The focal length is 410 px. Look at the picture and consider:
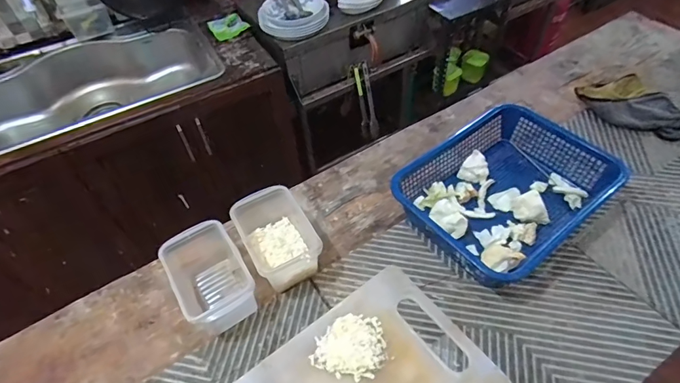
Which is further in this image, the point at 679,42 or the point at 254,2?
the point at 254,2

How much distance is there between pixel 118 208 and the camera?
1.355 metres

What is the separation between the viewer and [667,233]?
703 millimetres

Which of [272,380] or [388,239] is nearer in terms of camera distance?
[272,380]

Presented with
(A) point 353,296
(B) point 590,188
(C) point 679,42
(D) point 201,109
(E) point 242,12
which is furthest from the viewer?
(E) point 242,12

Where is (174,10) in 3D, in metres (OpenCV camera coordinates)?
(-0.593, -0.650, 1.468)

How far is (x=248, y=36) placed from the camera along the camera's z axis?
136.2 centimetres

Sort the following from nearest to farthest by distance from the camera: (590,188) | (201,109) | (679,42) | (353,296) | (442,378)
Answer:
(442,378), (353,296), (590,188), (679,42), (201,109)

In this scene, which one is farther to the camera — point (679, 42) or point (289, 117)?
point (289, 117)

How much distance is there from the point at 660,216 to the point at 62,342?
1029 millimetres

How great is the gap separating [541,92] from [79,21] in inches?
56.87

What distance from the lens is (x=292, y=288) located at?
0.676m

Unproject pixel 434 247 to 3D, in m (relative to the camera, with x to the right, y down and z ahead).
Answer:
(0.162, 0.096, 0.703)

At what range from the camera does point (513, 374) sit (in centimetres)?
57.6

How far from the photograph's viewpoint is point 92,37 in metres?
1.404

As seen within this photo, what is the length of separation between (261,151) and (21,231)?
0.761 meters

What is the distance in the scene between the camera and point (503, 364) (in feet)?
1.913

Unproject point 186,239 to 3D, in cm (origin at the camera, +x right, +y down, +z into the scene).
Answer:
(-24.9, 7.8, 66.2)

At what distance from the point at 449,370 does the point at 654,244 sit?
0.426 meters

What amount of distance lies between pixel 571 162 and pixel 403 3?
91.7cm

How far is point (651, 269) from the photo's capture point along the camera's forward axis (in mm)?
662

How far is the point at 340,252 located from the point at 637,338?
0.462 meters

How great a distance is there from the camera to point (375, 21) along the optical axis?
134.5 centimetres
